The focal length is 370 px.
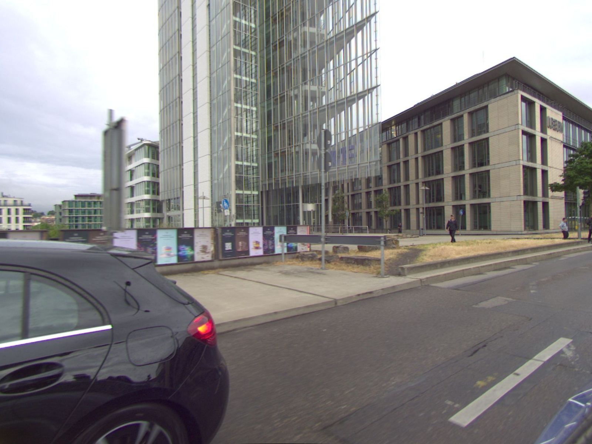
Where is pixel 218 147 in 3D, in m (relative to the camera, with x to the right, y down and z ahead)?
(-10.64, -9.80, 50.11)

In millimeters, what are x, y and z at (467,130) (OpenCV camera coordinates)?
(21171, -10928, 45856)

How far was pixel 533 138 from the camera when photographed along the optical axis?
4262 centimetres

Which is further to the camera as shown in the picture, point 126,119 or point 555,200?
point 555,200

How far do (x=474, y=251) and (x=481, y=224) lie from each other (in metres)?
36.2

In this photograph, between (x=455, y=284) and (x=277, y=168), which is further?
(x=277, y=168)

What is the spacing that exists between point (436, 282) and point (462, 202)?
1666 inches

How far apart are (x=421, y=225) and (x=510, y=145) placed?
18537mm

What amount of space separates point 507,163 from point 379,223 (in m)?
27.3

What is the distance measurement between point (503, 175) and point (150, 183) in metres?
63.9

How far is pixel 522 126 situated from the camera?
3909cm

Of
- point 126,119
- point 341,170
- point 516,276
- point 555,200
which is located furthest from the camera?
point 555,200

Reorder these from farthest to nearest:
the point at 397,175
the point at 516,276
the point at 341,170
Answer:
1. the point at 397,175
2. the point at 341,170
3. the point at 516,276

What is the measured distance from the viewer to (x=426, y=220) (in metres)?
55.1

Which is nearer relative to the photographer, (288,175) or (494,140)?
(494,140)

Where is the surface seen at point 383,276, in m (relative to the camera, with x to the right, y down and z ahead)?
(2.07, 1.23, 8.79)

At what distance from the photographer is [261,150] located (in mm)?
54636

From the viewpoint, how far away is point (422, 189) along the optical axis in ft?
178

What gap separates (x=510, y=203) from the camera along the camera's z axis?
40568 mm

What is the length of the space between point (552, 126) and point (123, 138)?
53025mm

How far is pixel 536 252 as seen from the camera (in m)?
14.7

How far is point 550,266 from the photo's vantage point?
38.9 feet

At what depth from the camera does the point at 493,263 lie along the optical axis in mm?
11245
